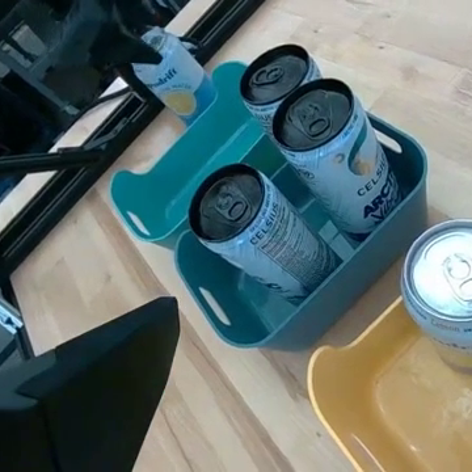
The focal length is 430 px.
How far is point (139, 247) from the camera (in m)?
0.53
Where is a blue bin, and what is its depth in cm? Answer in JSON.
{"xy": [255, 320], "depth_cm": 38.9}
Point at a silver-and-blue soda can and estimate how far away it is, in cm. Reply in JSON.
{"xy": [178, 80], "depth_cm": 49.8}
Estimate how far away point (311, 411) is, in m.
0.34
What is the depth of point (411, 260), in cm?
22.8
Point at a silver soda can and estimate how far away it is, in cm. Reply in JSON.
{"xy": [248, 224], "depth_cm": 24.3}
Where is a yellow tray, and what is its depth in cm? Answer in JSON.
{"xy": [414, 417], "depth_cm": 30.1}
